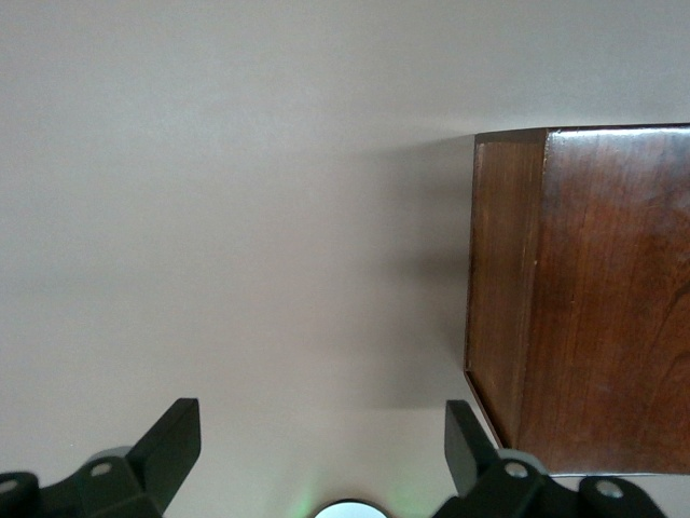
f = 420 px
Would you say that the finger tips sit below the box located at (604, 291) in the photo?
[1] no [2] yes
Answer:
2
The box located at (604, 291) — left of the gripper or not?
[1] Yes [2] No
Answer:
2
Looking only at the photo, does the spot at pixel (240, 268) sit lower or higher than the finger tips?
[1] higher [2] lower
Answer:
1
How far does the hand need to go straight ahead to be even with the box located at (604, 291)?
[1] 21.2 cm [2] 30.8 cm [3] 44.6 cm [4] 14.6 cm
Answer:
1
